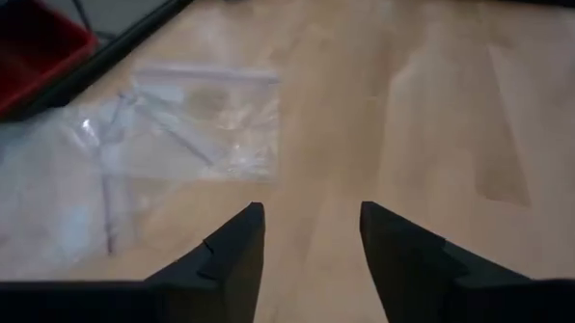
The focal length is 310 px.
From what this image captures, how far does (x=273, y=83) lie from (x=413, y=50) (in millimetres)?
207

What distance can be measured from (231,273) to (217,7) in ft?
1.785

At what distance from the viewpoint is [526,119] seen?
1.102 feet

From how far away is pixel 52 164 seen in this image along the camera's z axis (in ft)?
0.928

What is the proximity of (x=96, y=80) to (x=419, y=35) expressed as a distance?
1.454 ft

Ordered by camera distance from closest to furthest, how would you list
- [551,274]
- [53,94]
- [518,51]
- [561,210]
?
[551,274]
[561,210]
[53,94]
[518,51]

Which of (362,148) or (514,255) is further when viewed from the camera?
(362,148)

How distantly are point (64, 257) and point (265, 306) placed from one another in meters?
0.153

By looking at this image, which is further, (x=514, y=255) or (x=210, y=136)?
(x=210, y=136)

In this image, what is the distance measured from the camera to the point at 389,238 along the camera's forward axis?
83mm

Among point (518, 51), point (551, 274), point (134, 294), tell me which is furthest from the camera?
point (518, 51)

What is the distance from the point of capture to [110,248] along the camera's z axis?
23.3cm

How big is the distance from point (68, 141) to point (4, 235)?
0.102 m

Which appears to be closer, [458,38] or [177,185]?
[177,185]

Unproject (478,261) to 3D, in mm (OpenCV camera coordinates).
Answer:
(40, 21, 65)

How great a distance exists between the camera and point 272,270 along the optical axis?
22.4 cm

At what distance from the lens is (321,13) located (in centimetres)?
50.1

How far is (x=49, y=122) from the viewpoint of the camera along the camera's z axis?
0.319 meters

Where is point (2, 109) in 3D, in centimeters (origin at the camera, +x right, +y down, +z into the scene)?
(-28.1, -5.1, 30.5)

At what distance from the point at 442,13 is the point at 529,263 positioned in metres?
0.433

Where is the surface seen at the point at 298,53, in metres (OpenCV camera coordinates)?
(0.015, -0.146, 0.422)

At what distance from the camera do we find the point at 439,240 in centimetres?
7.6

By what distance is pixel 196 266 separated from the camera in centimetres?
6.2
